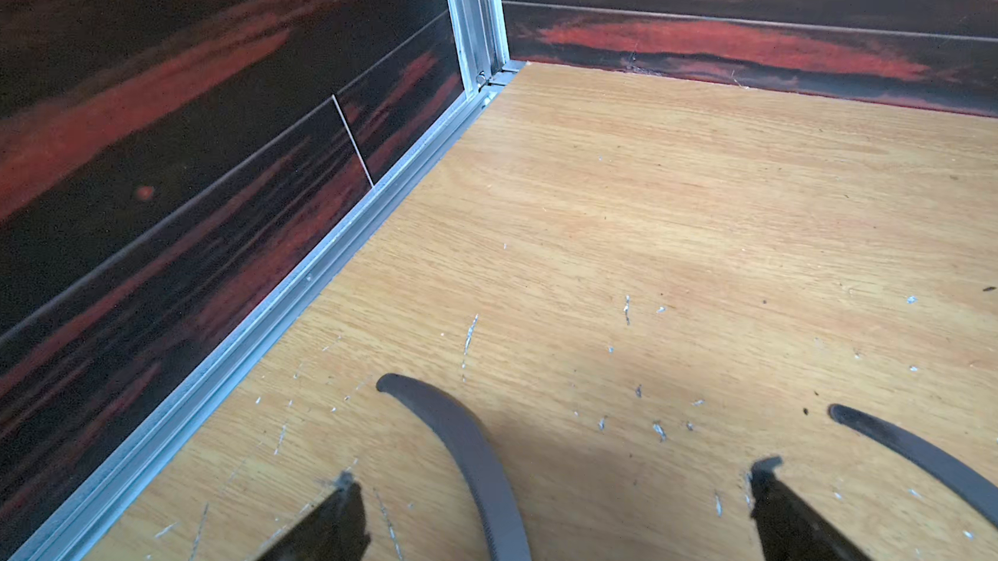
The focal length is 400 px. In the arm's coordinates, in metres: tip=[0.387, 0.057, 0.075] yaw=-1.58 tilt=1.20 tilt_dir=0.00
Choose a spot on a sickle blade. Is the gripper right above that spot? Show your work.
Sickle blade: at (463, 445)
Going straight down, the gripper lands at: (560, 557)
Gap right in the image ~ -0.042 m
Gap up in the image ~ 0.041 m
Image right, in the arm's axes = (cos(yaw), sin(yaw)) = (cos(-1.58), sin(-1.58)) = (-0.009, -1.000)
Image up, in the arm's axes = (-sin(yaw), cos(yaw)) = (1.000, -0.009)
Move = gap right * image right + gap up * image up = -0.042 * (-0.009, -1.000) + 0.041 * (1.000, -0.009) = (0.041, 0.042) m
Goal = tip + move = (0.387, 0.057) + (0.041, 0.042) = (0.428, 0.099) m
Length of the move = sqrt(0.041**2 + 0.042**2) = 0.059 m
Lined up (within 0.02 m)? 0.059 >= 0.02, so no
